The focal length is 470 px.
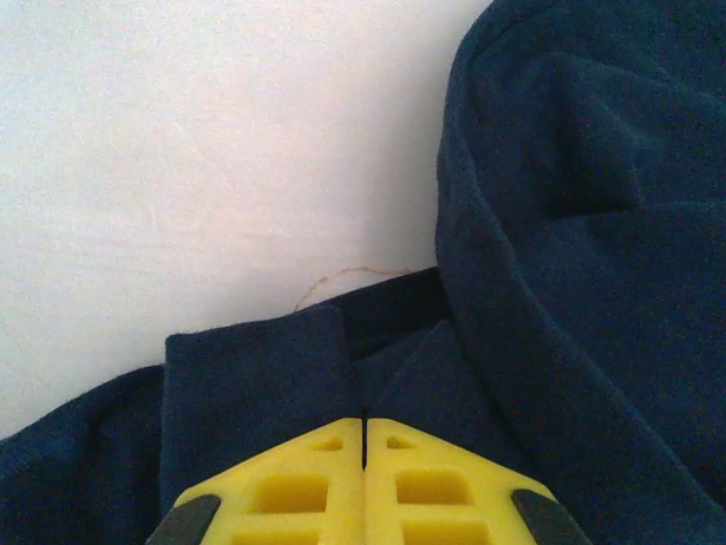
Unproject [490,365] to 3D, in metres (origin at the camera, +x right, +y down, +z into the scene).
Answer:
(0.032, 0.023, 0.117)

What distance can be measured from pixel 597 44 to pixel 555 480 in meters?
0.144

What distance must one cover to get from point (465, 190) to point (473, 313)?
32mm

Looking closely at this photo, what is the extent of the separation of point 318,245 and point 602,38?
12.4 centimetres

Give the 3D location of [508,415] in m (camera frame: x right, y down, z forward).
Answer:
(0.036, 0.035, 0.114)

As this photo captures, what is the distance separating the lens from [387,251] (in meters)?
0.149

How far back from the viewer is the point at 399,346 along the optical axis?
133 mm

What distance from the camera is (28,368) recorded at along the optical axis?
0.411 feet

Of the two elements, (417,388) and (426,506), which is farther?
(417,388)

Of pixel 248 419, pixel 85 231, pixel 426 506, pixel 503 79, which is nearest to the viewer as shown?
pixel 426 506

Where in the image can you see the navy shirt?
[570, 282]

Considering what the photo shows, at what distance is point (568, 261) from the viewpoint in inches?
5.55

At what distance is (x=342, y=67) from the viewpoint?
0.149 m

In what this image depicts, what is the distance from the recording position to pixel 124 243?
0.132 metres

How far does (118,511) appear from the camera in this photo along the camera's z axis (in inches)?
4.54

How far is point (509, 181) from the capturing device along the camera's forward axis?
146 millimetres

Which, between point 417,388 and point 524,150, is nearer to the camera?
point 417,388

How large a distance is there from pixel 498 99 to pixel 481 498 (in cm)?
12.6
